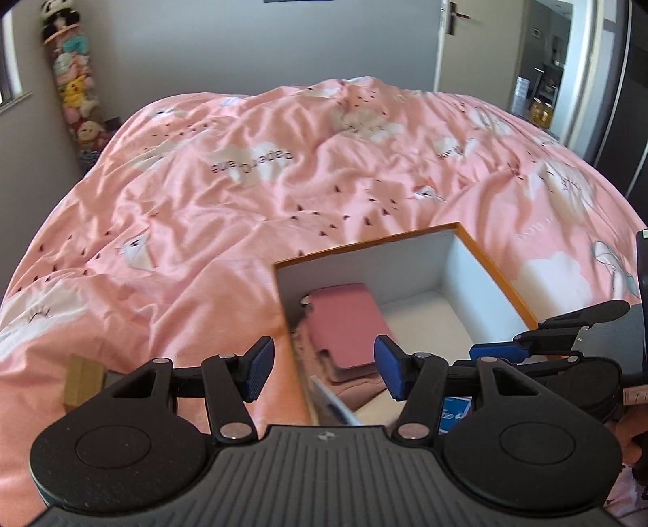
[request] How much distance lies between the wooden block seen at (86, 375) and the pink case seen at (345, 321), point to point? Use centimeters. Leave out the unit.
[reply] 27.9
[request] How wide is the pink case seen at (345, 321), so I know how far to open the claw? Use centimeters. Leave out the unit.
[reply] 7.8
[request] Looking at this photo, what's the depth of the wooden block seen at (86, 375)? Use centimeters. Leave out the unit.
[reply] 22.1
